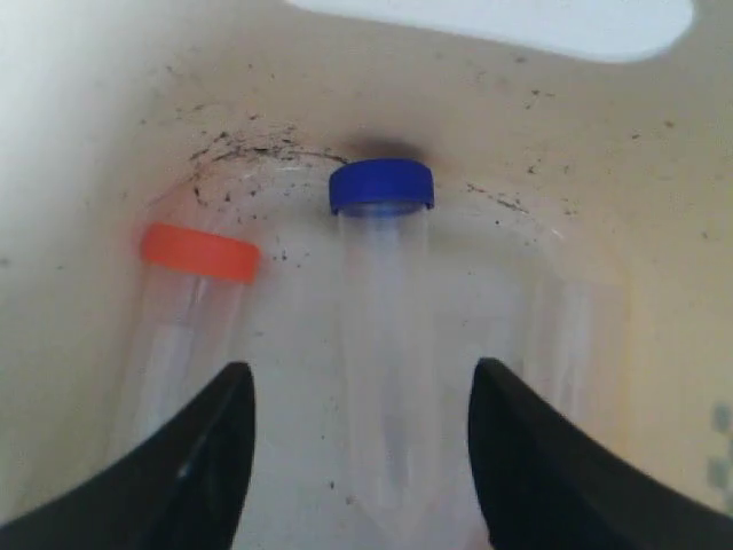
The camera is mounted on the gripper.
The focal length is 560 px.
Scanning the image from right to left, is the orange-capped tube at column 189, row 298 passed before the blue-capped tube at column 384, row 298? No
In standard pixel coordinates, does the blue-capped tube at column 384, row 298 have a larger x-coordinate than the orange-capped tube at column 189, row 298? Yes
